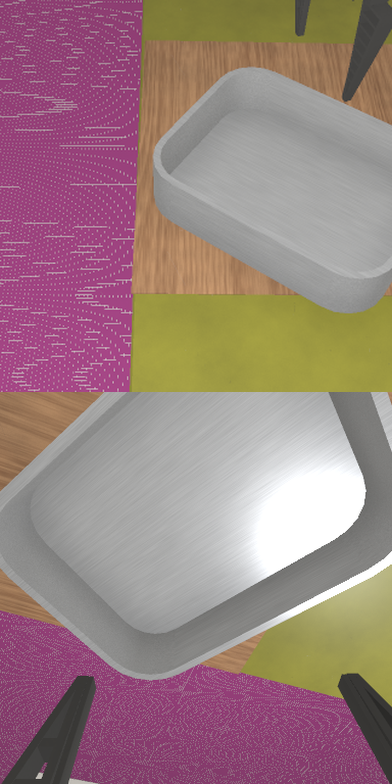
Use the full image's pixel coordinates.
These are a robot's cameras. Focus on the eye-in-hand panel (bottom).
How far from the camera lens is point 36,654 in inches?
48.51

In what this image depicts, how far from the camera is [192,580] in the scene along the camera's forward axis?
30.0cm

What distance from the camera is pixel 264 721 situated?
1.49 m

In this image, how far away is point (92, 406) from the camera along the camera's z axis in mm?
172

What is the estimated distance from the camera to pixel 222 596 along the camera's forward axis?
311mm

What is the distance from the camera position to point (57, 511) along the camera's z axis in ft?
0.85

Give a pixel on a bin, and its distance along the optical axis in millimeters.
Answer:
[204,517], 268 millimeters

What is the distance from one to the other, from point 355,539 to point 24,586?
0.27 meters

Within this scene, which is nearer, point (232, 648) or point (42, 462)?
point (42, 462)

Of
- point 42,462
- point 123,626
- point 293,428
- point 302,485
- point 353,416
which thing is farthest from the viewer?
point 123,626

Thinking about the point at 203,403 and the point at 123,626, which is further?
the point at 123,626

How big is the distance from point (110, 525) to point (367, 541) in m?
0.21

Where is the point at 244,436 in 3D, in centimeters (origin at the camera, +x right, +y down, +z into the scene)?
(3.6, -11.3, 23.7)

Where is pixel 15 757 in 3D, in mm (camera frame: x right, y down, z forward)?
(-956, 897, 1605)

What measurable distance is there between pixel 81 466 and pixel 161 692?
1.26 m

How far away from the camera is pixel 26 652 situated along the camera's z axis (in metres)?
1.23

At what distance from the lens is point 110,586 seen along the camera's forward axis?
30.0 centimetres

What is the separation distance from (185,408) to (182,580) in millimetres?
143
